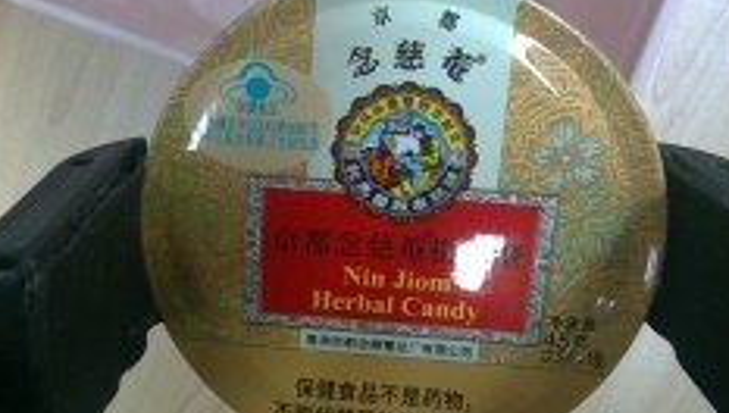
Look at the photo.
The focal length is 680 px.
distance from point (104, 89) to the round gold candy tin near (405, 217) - 23.2cm
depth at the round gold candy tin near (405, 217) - 8.5cm
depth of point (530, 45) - 7.9cm
